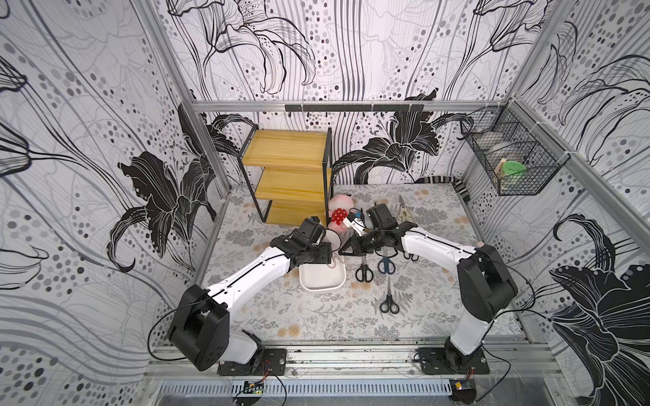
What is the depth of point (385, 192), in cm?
121.4
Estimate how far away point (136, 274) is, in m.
0.717
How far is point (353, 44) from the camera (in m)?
0.804
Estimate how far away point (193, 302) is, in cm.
42.6
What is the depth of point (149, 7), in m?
0.702
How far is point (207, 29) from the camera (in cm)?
75.9
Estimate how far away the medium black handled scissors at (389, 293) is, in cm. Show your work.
True size ~ 12.1 cm
Endpoints: (389, 276), (389, 310)
Size in pixels = 310 - 276 = 34 px
Focal length ~ 250 px
Depth = focal length * true size / size in pixels = 250 * 12.1 / 34 = 89.0 cm
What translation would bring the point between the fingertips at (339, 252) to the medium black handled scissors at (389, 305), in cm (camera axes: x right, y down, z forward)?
17.2, 18.2, 0.6
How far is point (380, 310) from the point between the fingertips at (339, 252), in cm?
24.4
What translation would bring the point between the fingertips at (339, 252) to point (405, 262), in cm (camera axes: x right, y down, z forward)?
26.2, 5.8, 11.6
